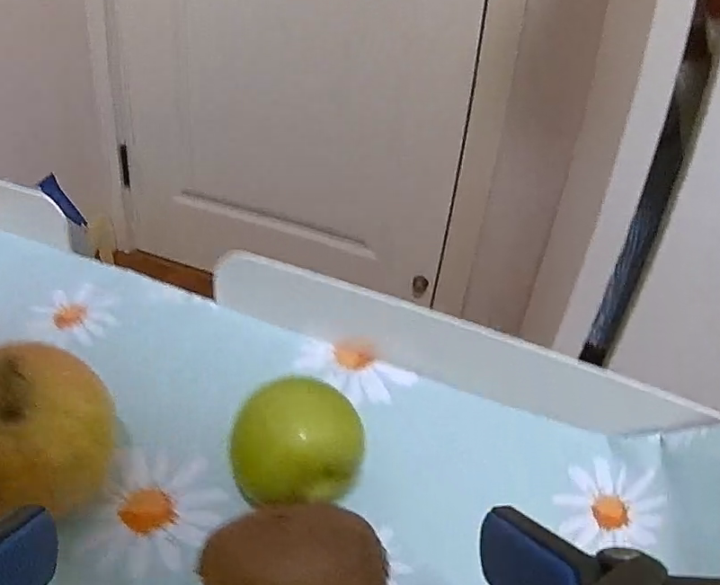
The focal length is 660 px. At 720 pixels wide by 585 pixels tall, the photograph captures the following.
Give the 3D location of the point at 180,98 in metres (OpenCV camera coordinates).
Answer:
(-0.373, -0.422, 1.360)

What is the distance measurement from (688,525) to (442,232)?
1096 millimetres

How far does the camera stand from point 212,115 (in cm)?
135.9

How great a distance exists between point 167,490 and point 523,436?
166mm

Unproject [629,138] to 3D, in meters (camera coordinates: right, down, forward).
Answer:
(0.135, -0.077, 0.309)

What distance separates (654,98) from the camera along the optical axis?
11.51 inches

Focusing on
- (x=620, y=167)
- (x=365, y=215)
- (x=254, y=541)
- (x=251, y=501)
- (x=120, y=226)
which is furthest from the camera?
(x=120, y=226)

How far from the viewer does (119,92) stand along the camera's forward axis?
1403 millimetres

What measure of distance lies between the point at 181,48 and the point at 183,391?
115.7cm

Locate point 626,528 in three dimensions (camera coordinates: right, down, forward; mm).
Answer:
(123, 101, 270)

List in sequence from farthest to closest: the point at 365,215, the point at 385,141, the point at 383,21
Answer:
the point at 365,215, the point at 385,141, the point at 383,21

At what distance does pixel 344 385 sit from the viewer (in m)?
0.326

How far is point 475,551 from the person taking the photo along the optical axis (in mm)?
261

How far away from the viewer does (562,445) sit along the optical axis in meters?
0.306

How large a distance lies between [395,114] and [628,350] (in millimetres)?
926

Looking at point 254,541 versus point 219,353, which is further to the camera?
point 219,353

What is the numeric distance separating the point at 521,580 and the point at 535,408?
0.685ft

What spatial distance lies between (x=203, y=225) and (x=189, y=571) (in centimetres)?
137.1

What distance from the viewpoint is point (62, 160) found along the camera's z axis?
1389 mm

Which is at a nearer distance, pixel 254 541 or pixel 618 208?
pixel 254 541

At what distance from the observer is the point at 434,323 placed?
318 millimetres

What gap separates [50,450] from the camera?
0.702 feet
